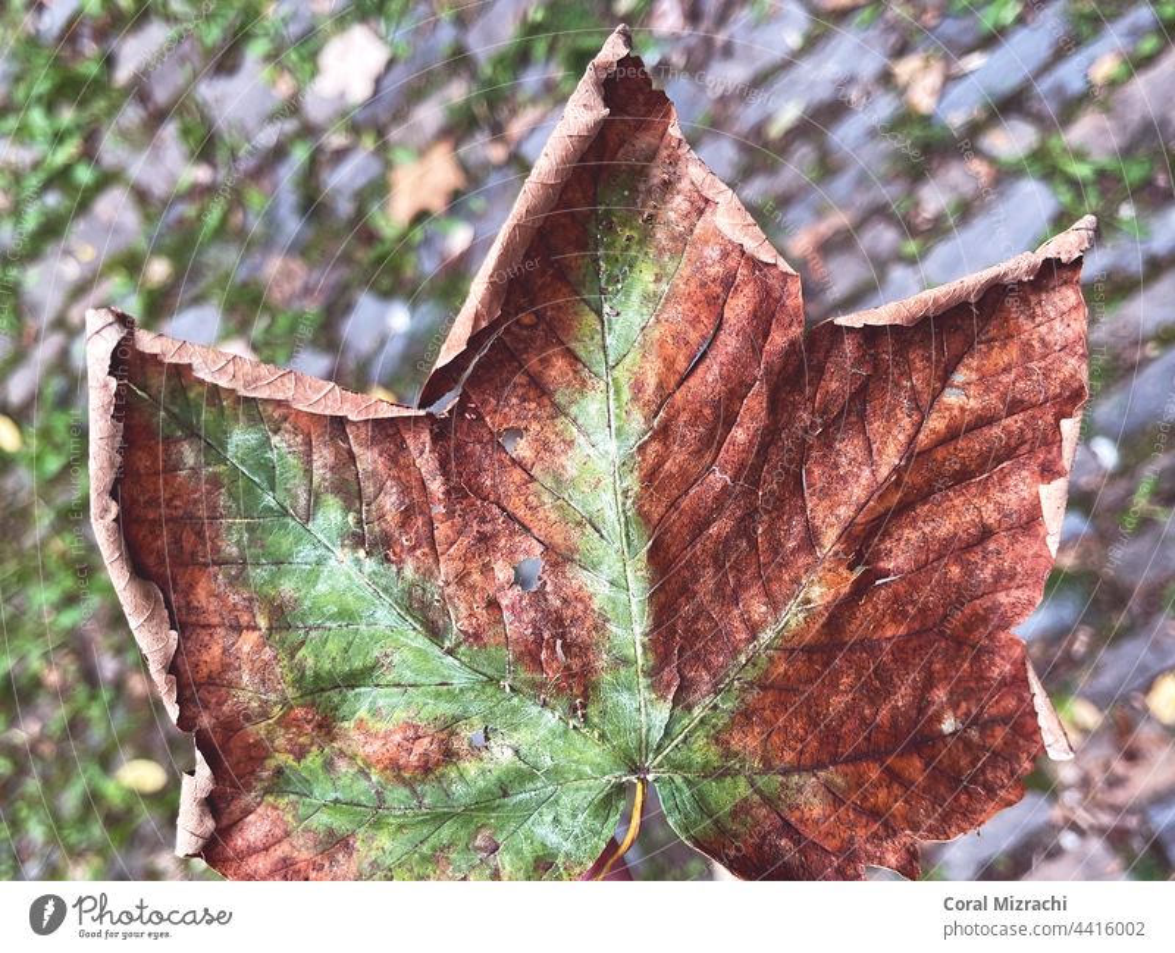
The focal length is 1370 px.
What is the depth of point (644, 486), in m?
0.226
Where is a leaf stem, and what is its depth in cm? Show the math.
Location: (629, 831)
Edge pixels: (605, 878), (648, 783)
Size in the image = √((648 − 605)² + (878 − 783)²) = 104 px
True size ≈ 1.8 cm
Depth = focal length × true size / size in the image = 1370 × 1.8 / 104 = 23.7 cm
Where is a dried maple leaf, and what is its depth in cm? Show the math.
Location: (602, 551)
Edge pixels: (132, 617), (1065, 477)
Size in the image = √((1065 − 132)² + (617 − 477)²) = 943 px
True size ≈ 15.8 cm
Depth = focal length × true size / size in the image = 1370 × 15.8 / 943 = 23.0 cm
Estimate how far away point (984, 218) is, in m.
0.255
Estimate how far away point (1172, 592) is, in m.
0.262
